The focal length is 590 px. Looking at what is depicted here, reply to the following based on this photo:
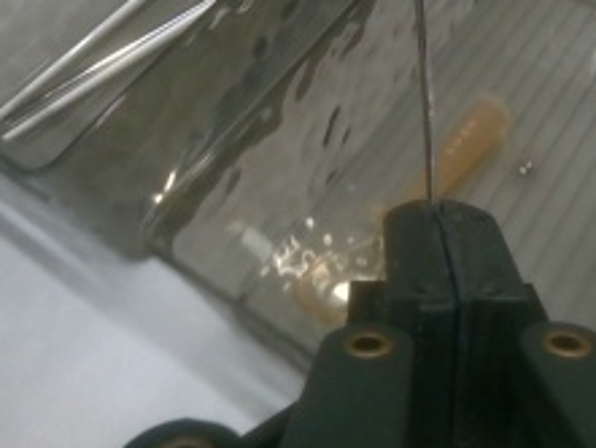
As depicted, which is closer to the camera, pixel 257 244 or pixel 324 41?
pixel 324 41

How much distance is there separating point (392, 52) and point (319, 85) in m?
0.054

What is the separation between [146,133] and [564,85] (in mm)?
197

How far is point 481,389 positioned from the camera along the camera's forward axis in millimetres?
77

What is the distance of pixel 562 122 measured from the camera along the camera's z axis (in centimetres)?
26.4

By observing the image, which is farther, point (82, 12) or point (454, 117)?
point (82, 12)

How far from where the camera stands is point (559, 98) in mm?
271

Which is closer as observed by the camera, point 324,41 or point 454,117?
point 324,41

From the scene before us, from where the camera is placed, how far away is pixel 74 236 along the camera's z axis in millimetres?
300

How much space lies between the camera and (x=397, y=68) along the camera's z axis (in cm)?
27.9

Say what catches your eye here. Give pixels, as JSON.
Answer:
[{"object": "thin spoon", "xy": [422, 47]}]

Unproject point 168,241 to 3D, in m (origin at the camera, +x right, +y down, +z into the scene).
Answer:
(-0.041, 0.006, 0.201)

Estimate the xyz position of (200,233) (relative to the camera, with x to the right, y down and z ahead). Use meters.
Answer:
(-0.033, 0.003, 0.216)

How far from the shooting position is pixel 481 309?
0.249 ft

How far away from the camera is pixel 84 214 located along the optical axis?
0.815ft

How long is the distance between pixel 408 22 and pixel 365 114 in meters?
0.048

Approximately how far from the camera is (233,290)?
9.90 inches

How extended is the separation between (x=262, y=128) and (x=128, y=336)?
0.368 feet
